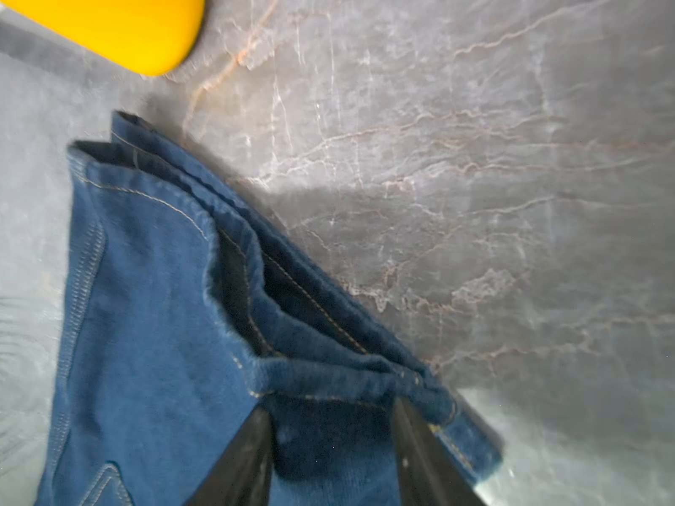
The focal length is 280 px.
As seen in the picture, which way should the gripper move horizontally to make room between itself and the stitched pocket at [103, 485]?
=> right
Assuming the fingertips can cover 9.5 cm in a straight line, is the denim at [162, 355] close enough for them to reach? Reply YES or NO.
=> NO
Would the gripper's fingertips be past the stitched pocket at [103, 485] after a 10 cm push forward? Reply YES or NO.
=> YES
